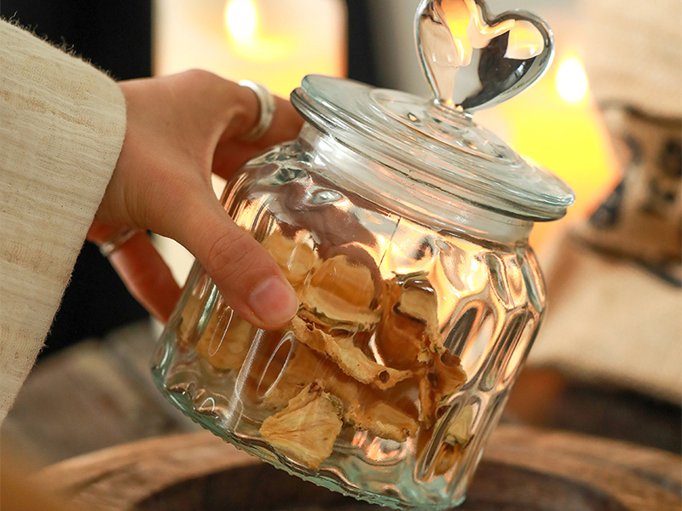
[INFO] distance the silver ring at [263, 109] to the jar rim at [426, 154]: 5.1 inches.
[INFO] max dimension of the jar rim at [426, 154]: 3.6 inches.
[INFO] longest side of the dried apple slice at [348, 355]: 1.4 inches.
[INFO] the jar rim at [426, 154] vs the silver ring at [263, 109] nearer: The jar rim.
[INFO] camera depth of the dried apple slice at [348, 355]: 12.6 inches.
